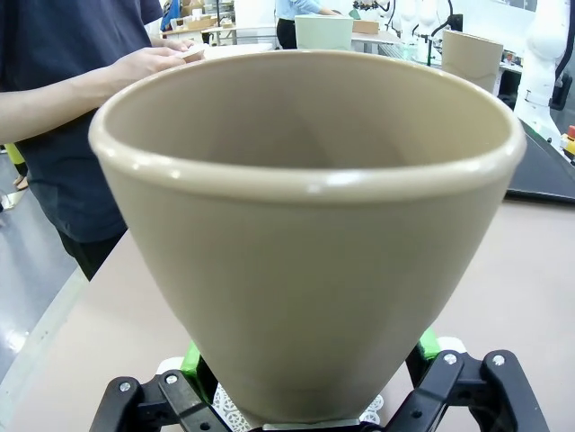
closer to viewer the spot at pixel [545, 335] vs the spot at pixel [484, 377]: The spot at pixel [484, 377].
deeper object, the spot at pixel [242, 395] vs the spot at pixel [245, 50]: The spot at pixel [245, 50].
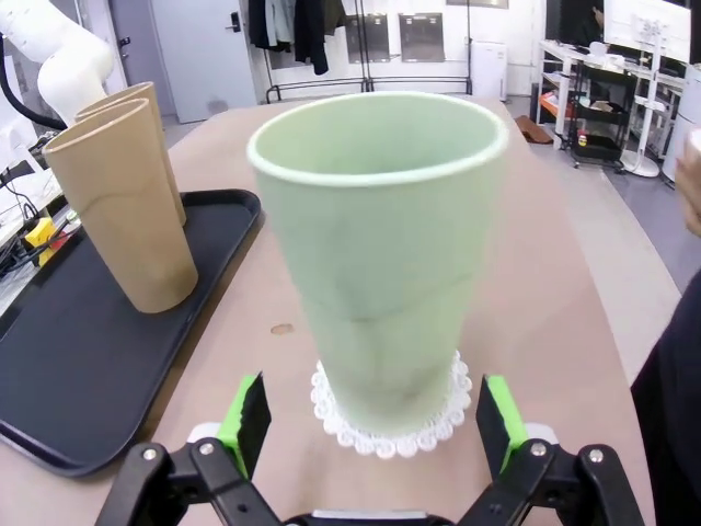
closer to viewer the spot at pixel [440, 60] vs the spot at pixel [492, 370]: The spot at pixel [492, 370].
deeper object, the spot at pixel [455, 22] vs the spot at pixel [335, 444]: The spot at pixel [455, 22].
